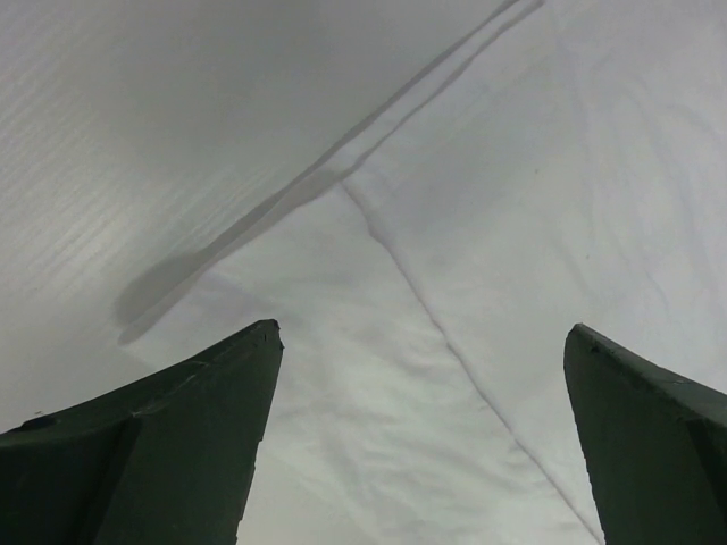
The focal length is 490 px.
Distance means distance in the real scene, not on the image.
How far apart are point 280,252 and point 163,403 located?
137mm

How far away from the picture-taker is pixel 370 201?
226mm

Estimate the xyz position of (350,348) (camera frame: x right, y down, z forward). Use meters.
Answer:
(-0.006, 0.038, 0.250)

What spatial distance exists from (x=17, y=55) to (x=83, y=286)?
0.085 m

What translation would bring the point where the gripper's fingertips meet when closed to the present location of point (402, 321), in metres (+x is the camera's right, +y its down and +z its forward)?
(0.004, 0.006, 0.104)

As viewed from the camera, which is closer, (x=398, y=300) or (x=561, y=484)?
(x=398, y=300)

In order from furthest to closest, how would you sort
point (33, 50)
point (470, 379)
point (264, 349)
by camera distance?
point (470, 379) > point (33, 50) > point (264, 349)

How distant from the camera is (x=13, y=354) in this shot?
211 mm

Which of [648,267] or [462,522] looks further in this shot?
[462,522]

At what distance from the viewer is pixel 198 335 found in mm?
227

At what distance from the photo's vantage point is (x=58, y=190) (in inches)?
7.63

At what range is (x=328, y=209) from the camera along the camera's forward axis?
8.75 inches

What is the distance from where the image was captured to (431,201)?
0.234 meters

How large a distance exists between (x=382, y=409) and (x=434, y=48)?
0.600 feet

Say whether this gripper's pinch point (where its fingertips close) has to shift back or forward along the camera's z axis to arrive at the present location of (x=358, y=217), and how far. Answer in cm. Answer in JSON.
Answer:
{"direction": "forward", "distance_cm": 7.9}

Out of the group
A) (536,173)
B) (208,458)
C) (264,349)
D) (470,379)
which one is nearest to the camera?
(208,458)

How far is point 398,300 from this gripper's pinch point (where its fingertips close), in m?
0.100

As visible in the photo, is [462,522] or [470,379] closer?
[470,379]

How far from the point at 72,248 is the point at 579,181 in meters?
0.237

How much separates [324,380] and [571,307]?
0.494 ft

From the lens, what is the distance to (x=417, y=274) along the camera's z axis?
24.6 cm

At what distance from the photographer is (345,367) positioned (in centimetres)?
25.3

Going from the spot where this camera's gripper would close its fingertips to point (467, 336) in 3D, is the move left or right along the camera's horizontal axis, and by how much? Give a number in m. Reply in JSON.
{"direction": "right", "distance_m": 0.042}

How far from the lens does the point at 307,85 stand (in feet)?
0.663

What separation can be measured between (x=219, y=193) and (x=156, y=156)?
1.05 inches

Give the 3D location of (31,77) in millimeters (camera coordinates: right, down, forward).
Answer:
(-113, -67, 180)

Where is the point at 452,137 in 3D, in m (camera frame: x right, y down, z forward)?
(0.042, -0.063, 0.226)
